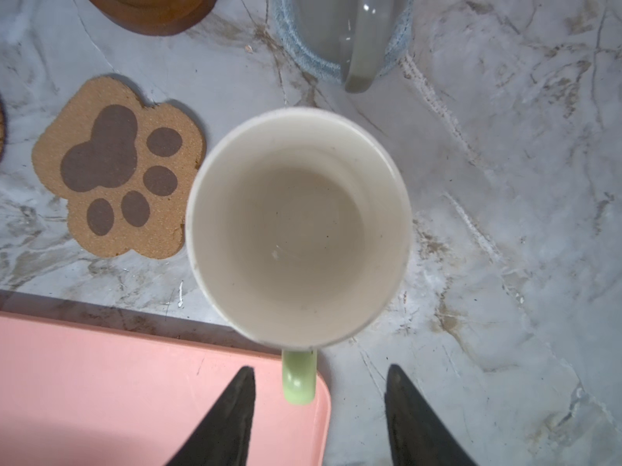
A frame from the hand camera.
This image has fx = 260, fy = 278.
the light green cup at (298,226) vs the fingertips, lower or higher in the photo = higher
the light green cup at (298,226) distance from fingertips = 11.2 cm
